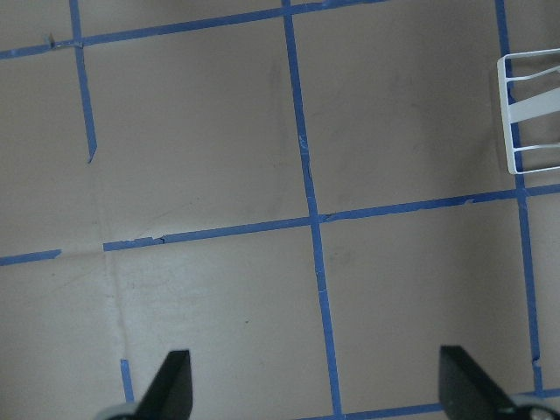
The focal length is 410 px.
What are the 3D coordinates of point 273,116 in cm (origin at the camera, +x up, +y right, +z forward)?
(10.7, -1.0, 46.7)

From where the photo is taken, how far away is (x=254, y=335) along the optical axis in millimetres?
483

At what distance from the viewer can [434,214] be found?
46.9 centimetres

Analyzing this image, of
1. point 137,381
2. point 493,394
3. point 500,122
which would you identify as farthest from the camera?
point 137,381

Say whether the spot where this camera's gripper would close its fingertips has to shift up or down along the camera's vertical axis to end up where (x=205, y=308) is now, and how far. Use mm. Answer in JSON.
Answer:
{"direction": "down", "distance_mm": 59}

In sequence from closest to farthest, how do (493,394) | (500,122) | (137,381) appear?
1. (493,394)
2. (500,122)
3. (137,381)

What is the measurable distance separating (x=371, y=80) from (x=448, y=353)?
15.02 inches

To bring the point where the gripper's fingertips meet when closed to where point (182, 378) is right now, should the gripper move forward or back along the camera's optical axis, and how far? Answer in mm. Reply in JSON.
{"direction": "back", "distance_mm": 26}

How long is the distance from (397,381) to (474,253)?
0.576 ft

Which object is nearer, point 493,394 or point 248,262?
point 493,394

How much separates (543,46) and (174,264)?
1.604ft

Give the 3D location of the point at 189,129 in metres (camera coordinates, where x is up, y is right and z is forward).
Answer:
(0.094, -0.107, 0.471)

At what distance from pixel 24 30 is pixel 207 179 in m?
0.275

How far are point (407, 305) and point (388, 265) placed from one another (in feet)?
0.172

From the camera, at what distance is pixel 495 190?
46.5cm

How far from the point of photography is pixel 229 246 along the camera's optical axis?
0.478 metres

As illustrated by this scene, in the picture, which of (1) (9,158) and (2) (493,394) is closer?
(2) (493,394)

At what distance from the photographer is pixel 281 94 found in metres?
0.465

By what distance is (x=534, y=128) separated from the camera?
0.459 m

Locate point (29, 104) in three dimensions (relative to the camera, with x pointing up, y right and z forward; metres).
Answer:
(0.123, -0.295, 0.474)

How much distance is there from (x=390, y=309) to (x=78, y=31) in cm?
48.4

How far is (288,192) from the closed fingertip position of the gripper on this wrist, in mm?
322

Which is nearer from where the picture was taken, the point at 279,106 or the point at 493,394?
the point at 493,394

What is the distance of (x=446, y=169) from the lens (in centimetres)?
46.5

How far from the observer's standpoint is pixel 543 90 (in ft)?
1.496

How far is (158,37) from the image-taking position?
1.526 feet

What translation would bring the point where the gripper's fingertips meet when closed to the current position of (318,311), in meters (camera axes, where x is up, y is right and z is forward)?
(-0.062, 0.031, 0.319)
